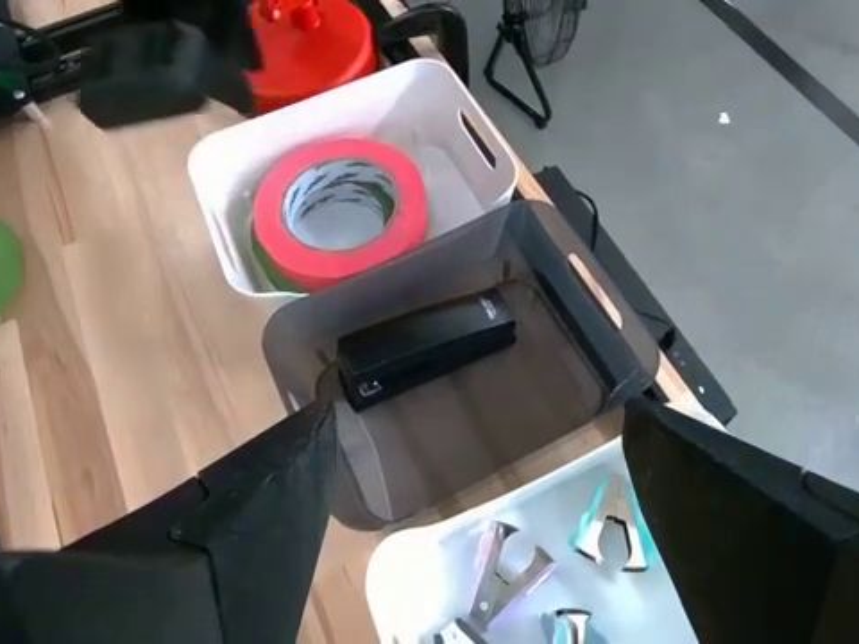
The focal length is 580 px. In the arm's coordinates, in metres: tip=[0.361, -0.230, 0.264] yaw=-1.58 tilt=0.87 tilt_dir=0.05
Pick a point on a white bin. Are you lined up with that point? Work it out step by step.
White bin: at (410, 108)
Going straight down, the gripper lands at: (482, 572)
Error right in the picture ~ -0.045 m
Error up in the picture ~ 0.326 m
Picture right, in the arm's axes = (cos(yaw), sin(yaw)) = (cos(-1.58), sin(-1.58)) = (-0.009, -1.000)
Picture up, in the arm's axes = (-sin(yaw), cos(yaw)) = (1.000, -0.009)
Move = error right * picture right + error up * picture up = -0.045 * (-0.009, -1.000) + 0.326 * (1.000, -0.009) = (0.326, 0.042) m
Target = tip + move = (0.361, -0.230) + (0.326, 0.042) = (0.687, -0.188) m
Distance to move = sqrt(0.326**2 + 0.042**2) = 0.329 m
Lined up (within 0.02 m)? 0.329 >= 0.02, so no
